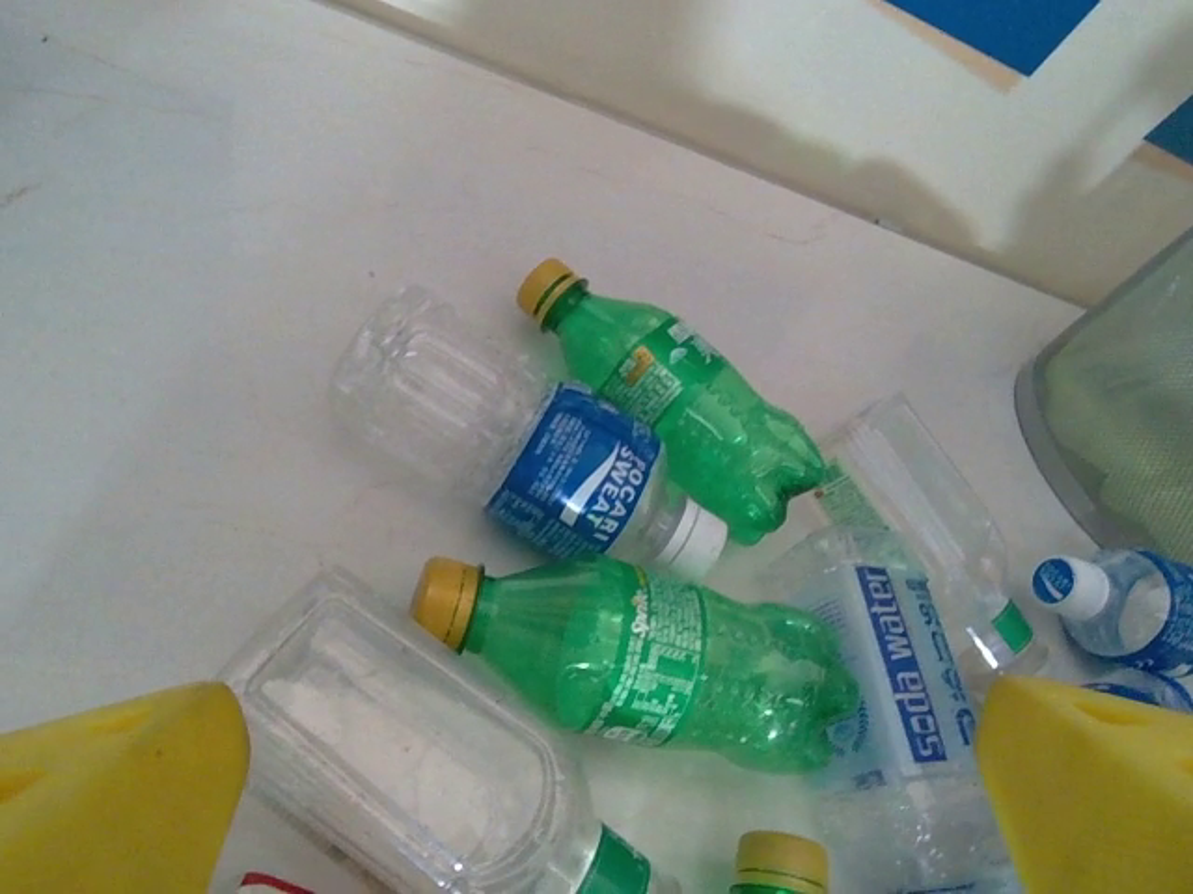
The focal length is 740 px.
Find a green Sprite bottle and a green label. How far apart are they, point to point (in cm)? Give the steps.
Green Sprite bottle: pixel (776, 861), depth ≈ 23.5 cm
Green label: pixel (660, 656), depth ≈ 23.5 cm
Offset across the image ≈ 7.6 cm
Depth offset = 23.5 - 23.5 = 0.0 cm
Straight-line distance = √(offset across the image² + depth offset²) = √(7.6² + 0.0²) = 7.6 cm
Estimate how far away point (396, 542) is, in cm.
28.3
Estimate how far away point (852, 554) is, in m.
0.303
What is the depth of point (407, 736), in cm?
19.5
